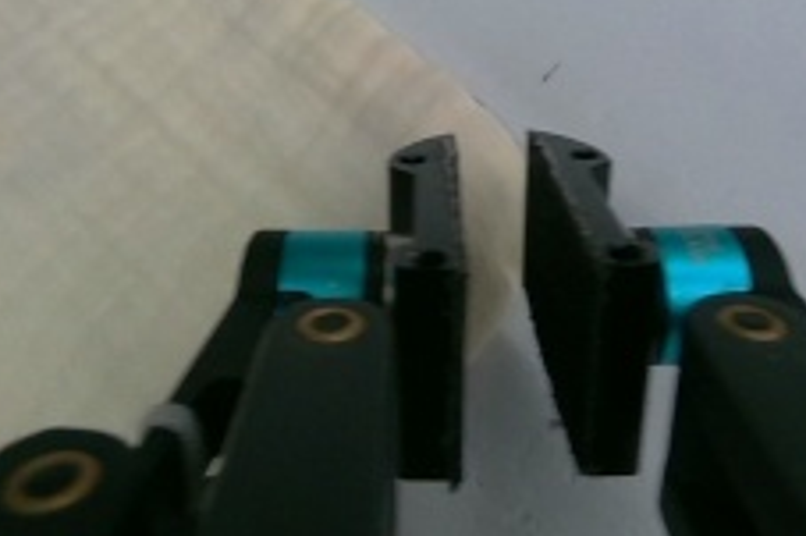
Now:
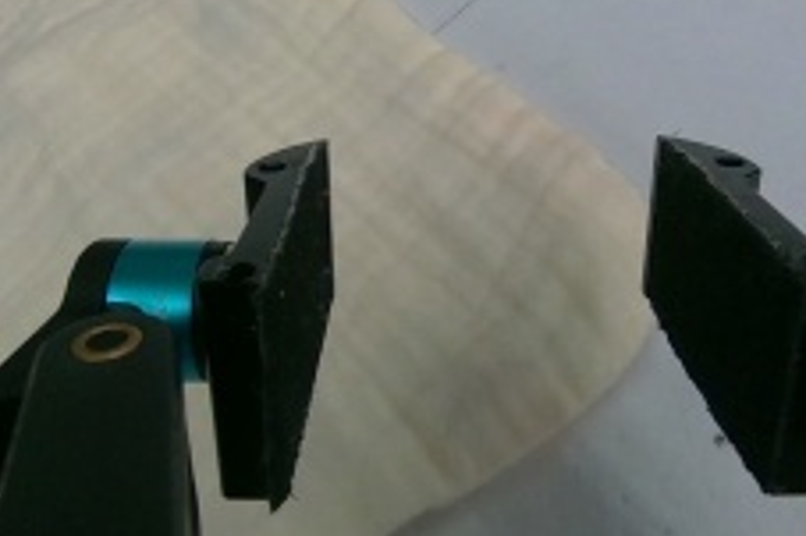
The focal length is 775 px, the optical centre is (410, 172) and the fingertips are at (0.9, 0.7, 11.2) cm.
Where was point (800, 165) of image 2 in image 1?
[687, 104]
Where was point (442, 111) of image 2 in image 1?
[290, 39]
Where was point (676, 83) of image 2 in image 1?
[554, 8]
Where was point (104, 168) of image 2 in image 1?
out of view
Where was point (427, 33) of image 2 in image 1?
out of view
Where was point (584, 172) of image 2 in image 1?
[449, 112]
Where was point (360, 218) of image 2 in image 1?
[192, 165]
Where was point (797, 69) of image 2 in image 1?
out of view
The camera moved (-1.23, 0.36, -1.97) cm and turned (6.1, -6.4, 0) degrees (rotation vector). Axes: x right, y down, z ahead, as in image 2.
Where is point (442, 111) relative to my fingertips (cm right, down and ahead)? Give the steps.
In image 1: (290, 39)
Lens distortion: small
Without the rotation = (290, 39) rotated by (-6.1, 6.4, 0) degrees = (379, 124)
Parallax in x = 379 − 442 = -63 px
Pixels from centre = 379 − 410 = -31 px
Depth = (focal length × move right − pixels from centre × move ahead) / parallax = (775 × (-1.23) − (-31) × (-1.97)) / (-63) = (-953.25 − 61.07) / (-63) = -1014.32 / (-63) = 16.1 cm
Right of the camera = (x − centre x) × depth / focal length = (442 − 410) × 16.1 / 775 = 0.7 cm
Down from the camera = (y − centre y) × depth / focal length = (111 − 172) × 16.1 / 775 = -1.3 cm
From the fingertips = (right, down, depth) − fingertips = (0.7, -1.3, 16.1) − (0.9, 0.7, 11.2) = (-0.2, -2.0, 4.9) cm
Between the fingers? no
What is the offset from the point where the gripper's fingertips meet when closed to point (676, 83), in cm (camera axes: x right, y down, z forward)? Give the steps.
In image 1: (554, 8)
Lens distortion: small
Without the rotation = (554, 8) rotated by (-6.1, 6.4, 0) degrees = (643, 89)
Parallax in x = 643 − 676 = -33 px
Pixels from centre = 643 − 410 = 233 px
Depth = (focal length × move right − pixels from centre × move ahead) / parallax = (775 × (-1.23) − 233 × (-1.97)) / (-33) = (-953.25 − (-459.01)) / (-33) = -494.24 / (-33) = 15.0 cm
Right of the camera = (x − centre x) × depth / focal length = (676 − 410) × 15.0 / 775 = 5.1 cm
Down from the camera = (y − centre y) × depth / focal length = (83 − 172) × 15.0 / 775 = -1.7 cm
From the fingertips = (right, down, depth) − fingertips = (5.1, -1.7, 15.0) − (0.9, 0.7, 11.2) = (4.2, -2.4, 3.8) cm
Between the fingers? no
